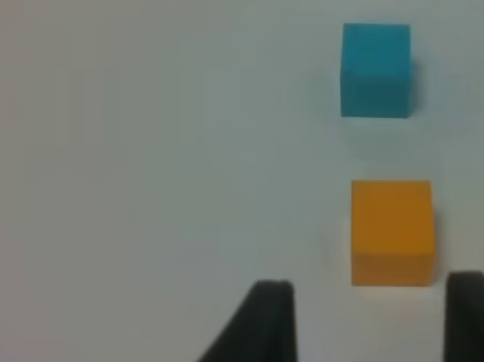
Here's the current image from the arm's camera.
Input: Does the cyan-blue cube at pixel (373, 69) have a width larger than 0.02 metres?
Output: yes
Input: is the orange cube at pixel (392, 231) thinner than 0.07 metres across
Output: yes
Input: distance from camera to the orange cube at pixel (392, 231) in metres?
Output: about 0.350 metres
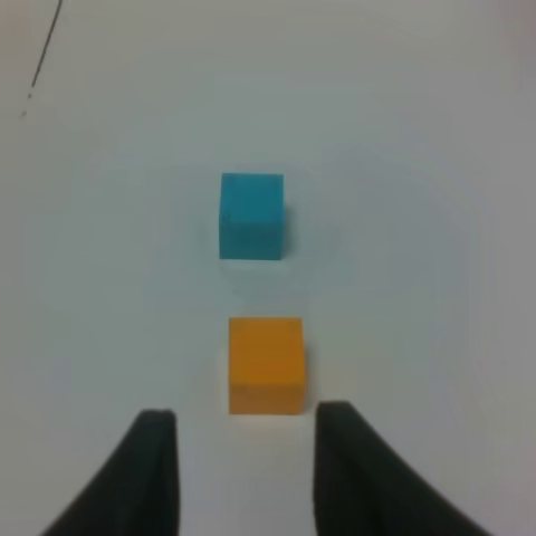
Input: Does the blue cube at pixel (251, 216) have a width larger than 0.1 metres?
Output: no
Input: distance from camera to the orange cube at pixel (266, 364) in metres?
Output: about 0.351 metres
